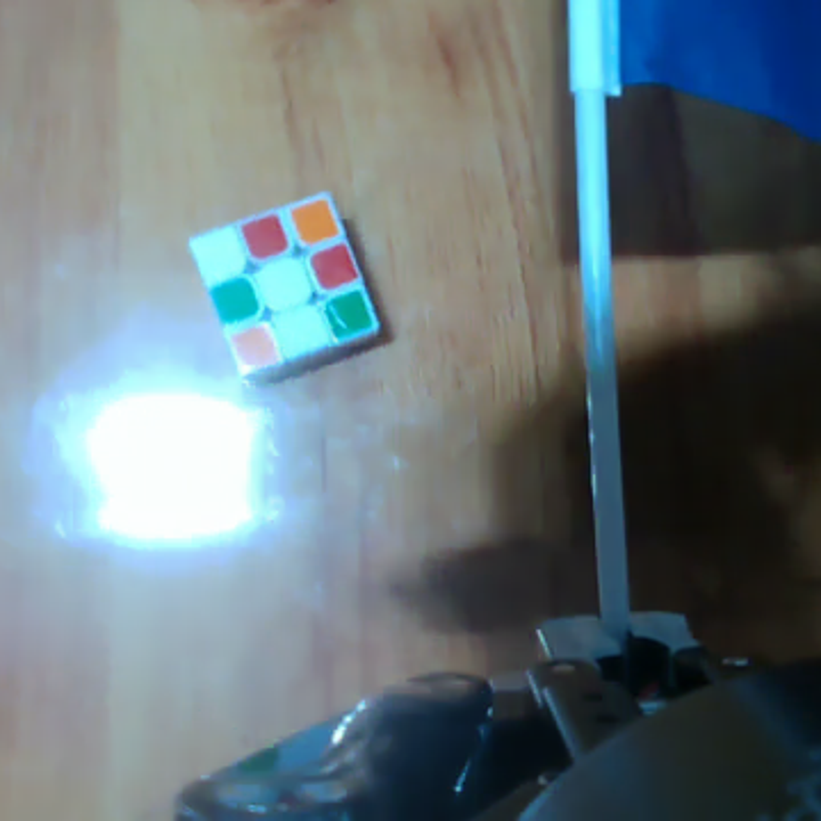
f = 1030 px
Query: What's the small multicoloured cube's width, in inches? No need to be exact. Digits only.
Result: 2
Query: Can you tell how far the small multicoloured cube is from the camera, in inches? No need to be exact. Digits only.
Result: 15
